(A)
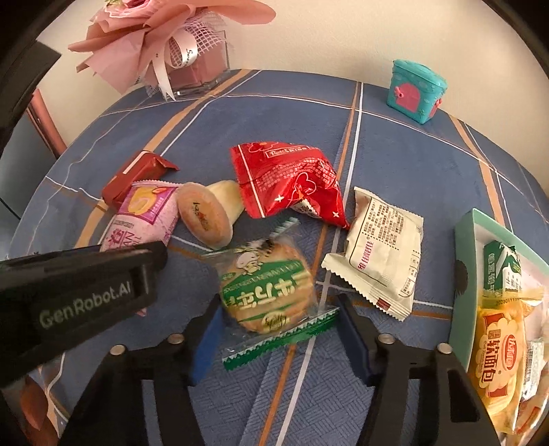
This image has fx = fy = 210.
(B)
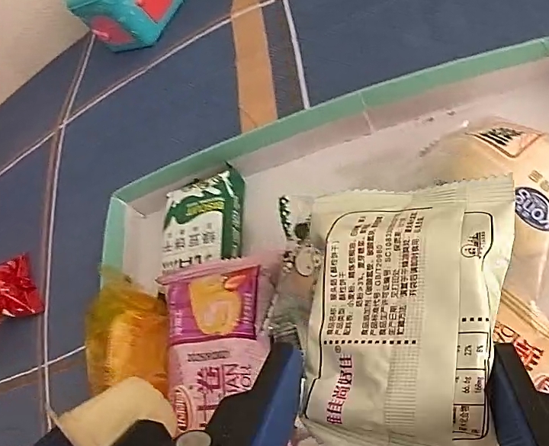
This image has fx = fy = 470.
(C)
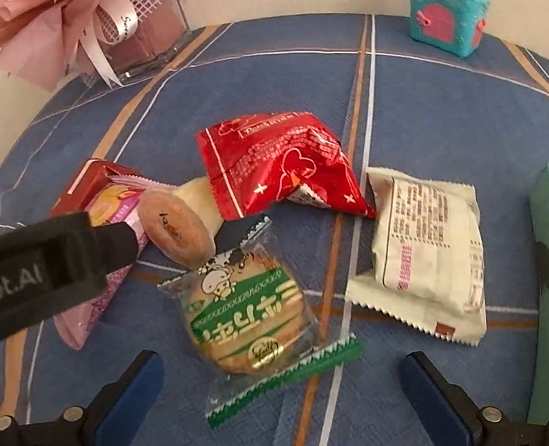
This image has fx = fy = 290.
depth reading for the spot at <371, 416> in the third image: 9.3 centimeters.
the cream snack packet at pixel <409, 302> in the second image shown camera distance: 11.6 centimeters.
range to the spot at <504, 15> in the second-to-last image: 24.8 centimeters.
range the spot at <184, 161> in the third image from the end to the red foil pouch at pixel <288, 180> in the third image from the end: 13.7 centimeters.
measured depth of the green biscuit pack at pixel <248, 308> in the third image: 10.9 centimeters.
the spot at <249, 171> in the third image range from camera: 11.4 centimeters.
